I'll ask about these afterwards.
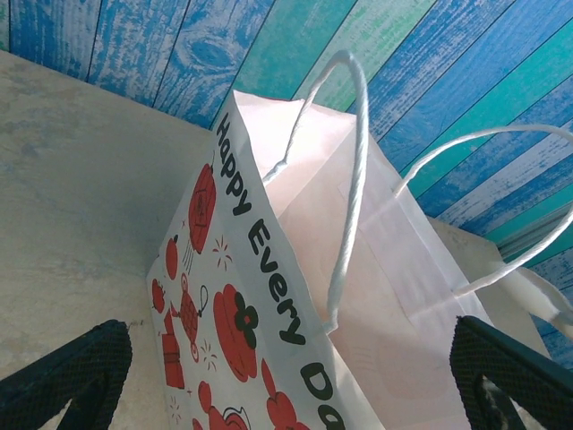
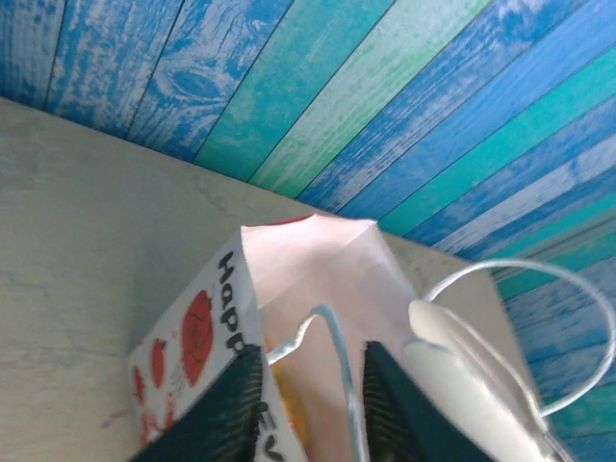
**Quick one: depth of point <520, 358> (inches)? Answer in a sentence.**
Along the camera's viewing axis, point <520, 358> is 33.9 inches out.

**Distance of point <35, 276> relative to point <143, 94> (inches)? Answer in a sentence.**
A straight line from point <143, 94> to point <35, 276> would be 9.7 inches long.

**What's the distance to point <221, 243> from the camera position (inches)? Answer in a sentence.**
Looking through the camera, point <221, 243> is about 19.9 inches away.

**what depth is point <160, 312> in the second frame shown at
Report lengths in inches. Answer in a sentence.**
The range from the camera to point <160, 312> in the second frame shown is 16.1 inches.

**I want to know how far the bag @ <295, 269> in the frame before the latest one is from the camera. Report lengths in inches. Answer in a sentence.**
The depth of the bag @ <295, 269> in the frame before the latest one is 6.0 inches.

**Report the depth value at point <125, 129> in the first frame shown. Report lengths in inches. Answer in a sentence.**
Judging by eye, point <125, 129> in the first frame shown is 19.1 inches from the camera.

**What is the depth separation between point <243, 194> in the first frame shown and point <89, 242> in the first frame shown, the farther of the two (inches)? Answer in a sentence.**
Along the viewing axis, point <89, 242> in the first frame shown lies beyond point <243, 194> in the first frame shown by 7.6 inches.

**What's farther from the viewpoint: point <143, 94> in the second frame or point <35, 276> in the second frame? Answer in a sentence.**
Of point <143, 94> in the second frame and point <35, 276> in the second frame, the more remote from the camera is point <143, 94> in the second frame.

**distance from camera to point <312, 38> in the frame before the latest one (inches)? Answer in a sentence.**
Measured from the camera, point <312, 38> in the frame before the latest one is 19.5 inches away.

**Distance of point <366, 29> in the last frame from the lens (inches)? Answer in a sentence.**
Point <366, 29> in the last frame is at a depth of 17.1 inches.

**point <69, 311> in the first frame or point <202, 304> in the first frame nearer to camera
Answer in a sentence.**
Looking at point <69, 311> in the first frame and point <202, 304> in the first frame, what sits nearer the lens is point <202, 304> in the first frame.

